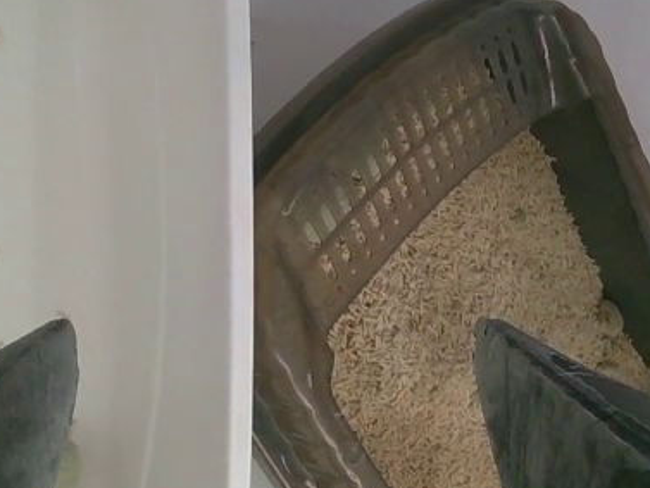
Q1. Point x=369, y=338 is how far from the camera?
A1. 34.3 cm

Q2. Point x=383, y=119 is how far from the camera?
A2. 27.4 cm

Q3. Point x=419, y=407 is how far from the camera?
A3. 36.7 cm

Q4. Point x=469, y=264 is how far from the camera?
A4. 38.7 cm

Q5. Point x=187, y=483 is how far from the camera?
A5. 24.3 cm

